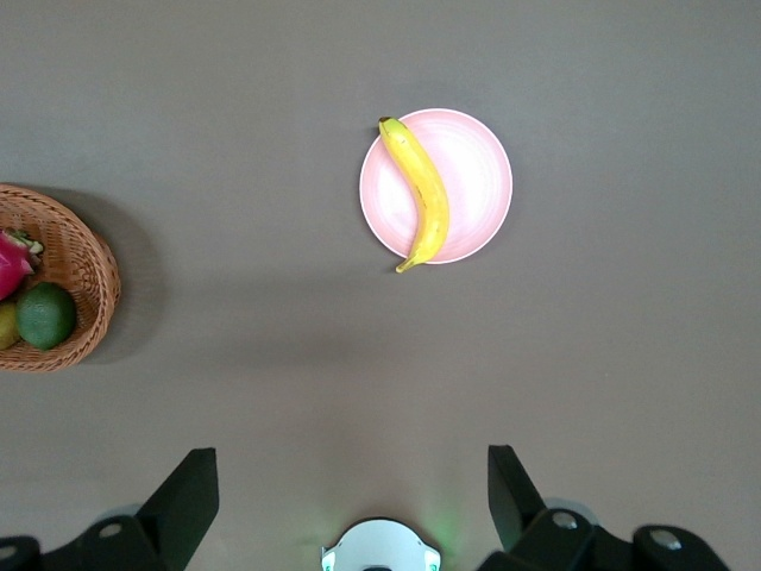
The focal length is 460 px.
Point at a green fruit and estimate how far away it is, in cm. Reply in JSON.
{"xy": [45, 309], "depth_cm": 58.8}
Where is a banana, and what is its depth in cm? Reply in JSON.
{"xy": [406, 149], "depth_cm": 56.0}
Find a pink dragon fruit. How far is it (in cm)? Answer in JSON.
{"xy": [19, 250], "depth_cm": 57.9}
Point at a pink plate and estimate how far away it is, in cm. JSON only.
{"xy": [469, 157], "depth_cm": 60.1}
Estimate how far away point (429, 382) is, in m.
0.676
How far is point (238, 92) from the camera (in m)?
0.600
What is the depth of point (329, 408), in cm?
68.9
